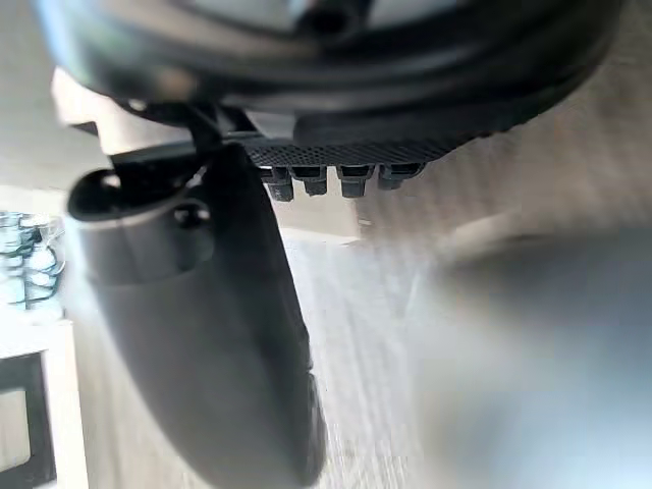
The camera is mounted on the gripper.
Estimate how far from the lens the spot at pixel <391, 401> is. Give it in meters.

Approximately 0.674 meters

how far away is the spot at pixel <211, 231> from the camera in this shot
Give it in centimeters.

Approximately 5.3 centimeters

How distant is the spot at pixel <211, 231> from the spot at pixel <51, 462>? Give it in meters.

Approximately 1.891 meters

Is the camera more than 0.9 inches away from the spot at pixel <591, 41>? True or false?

True

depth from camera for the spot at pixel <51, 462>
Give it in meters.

Approximately 1.252 meters

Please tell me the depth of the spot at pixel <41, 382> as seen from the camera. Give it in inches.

Approximately 51.0 inches

